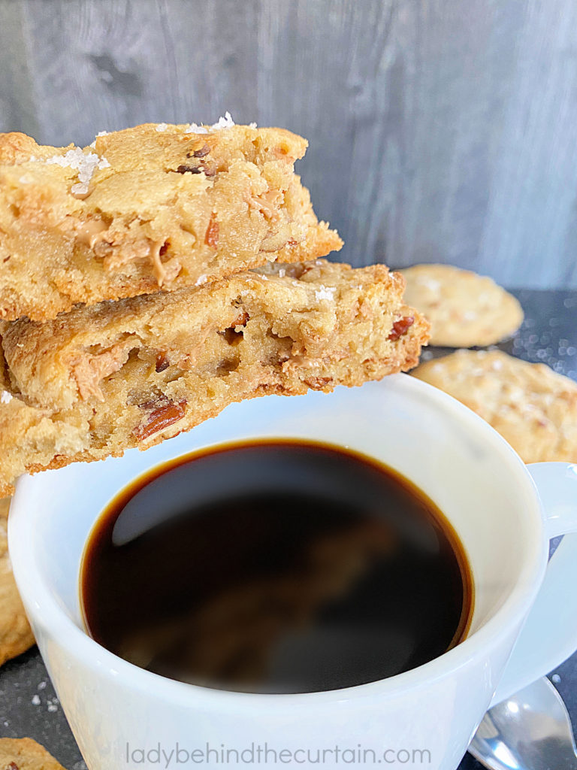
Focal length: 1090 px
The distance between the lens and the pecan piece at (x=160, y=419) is 20 centimetres.
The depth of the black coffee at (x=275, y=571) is 20 centimetres.
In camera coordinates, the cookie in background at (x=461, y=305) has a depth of 36 centimetres.
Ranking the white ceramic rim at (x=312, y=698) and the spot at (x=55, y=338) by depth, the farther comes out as the spot at (x=55, y=338).
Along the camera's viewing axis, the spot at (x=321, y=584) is 20 centimetres out.
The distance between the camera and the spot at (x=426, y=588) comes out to 20 centimetres.
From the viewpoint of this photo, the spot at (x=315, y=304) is 21 centimetres away.
